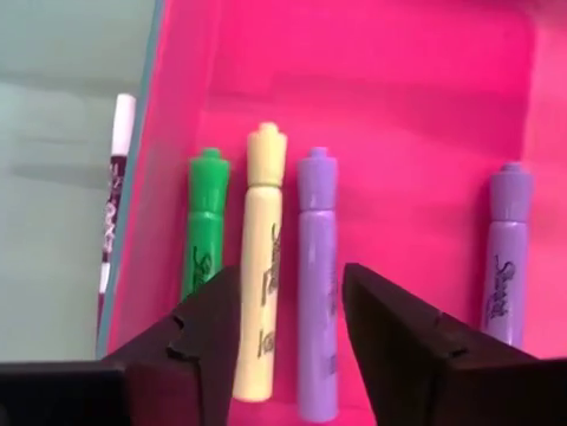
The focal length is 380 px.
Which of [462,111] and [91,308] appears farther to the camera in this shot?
[462,111]

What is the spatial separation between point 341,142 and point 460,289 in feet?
0.31

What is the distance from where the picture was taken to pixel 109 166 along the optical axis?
0.17 meters

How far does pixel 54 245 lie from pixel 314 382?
0.434 feet

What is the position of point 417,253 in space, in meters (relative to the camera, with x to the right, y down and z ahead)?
(0.066, 0.020, 0.194)

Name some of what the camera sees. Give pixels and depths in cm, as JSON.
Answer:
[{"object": "pink bin", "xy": [393, 96], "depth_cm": 19.5}]

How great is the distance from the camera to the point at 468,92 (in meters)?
0.20

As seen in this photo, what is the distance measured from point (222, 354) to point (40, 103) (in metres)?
0.16

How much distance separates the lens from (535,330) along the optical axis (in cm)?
19.6

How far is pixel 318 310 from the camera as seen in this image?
0.551 feet

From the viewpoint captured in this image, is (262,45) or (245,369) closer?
(245,369)

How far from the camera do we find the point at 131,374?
0.04 meters

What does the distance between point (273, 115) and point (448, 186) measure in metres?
0.10

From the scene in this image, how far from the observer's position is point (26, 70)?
16.9cm

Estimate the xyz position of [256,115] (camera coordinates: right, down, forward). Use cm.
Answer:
(-1.3, -4.7, 18.3)

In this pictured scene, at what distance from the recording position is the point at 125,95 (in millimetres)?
170

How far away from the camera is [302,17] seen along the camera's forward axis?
188 millimetres

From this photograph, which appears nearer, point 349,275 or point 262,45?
point 349,275
